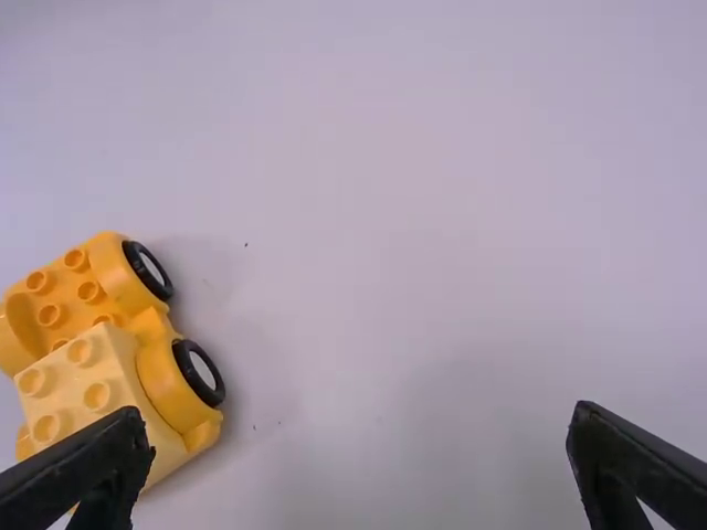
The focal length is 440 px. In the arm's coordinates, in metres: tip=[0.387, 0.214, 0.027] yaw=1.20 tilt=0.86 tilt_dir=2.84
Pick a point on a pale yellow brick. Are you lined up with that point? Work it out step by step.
Pale yellow brick: at (73, 381)
Spot straight below the gripper: (373, 439)
Gap right in the image ~ -0.090 m
Gap up in the image ~ 0.016 m
Image right, in the arm's axes = (cos(yaw), sin(yaw)) = (cos(1.20), sin(1.20)) = (0.362, 0.932)
Image up, in the arm's axes = (-sin(yaw), cos(yaw)) = (-0.932, 0.362)
Move = gap right * image right + gap up * image up = -0.090 * (0.362, 0.932) + 0.016 * (-0.932, 0.362) = (-0.047, -0.078) m
Goal = tip + move = (0.387, 0.214) + (-0.047, -0.078) = (0.340, 0.136) m
Length of the move = sqrt((-0.047)**2 + (-0.078)**2) = 0.091 m
Lined up (within 0.02 m)? 0.091 >= 0.02, so no
